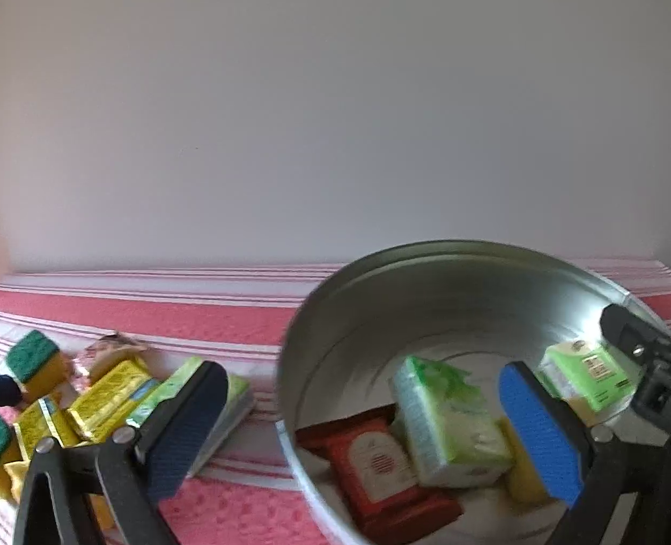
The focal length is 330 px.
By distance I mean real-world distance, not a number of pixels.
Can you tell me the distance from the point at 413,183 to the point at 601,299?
0.215m

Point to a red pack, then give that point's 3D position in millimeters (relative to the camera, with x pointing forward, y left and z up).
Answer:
[388,473], at (125, -21, -88)

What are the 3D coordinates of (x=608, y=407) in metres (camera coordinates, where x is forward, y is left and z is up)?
(0.137, -0.163, -0.084)

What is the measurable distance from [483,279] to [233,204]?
10.41 inches

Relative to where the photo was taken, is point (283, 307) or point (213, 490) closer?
point (213, 490)

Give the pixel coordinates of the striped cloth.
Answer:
(222, 510)

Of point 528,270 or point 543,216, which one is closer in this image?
point 528,270

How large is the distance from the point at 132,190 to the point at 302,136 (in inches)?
8.67

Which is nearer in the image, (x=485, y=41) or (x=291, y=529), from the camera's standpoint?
(x=291, y=529)

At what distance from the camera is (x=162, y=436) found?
66 millimetres

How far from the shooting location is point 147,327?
10.59 inches

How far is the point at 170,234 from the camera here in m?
0.368

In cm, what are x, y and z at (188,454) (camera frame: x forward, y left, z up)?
(7.5, 4.2, -5.0)

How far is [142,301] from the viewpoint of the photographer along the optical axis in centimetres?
30.3

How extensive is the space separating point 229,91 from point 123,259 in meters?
0.265

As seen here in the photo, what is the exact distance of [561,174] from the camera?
29.9 centimetres

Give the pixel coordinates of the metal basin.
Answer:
(318,333)

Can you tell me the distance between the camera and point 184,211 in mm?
353

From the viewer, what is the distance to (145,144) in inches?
12.29

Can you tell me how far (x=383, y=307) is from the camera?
0.242 metres
